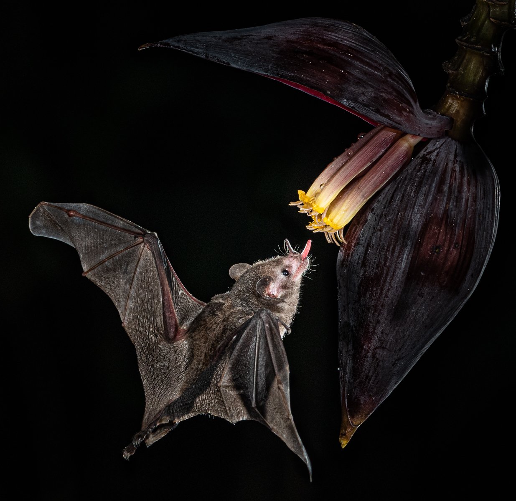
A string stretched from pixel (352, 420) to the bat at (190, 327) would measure 74mm.
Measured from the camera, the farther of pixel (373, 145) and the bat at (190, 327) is the bat at (190, 327).
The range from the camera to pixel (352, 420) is 243mm.
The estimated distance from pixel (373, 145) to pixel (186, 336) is 99mm.
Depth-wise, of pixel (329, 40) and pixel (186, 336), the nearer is pixel (329, 40).
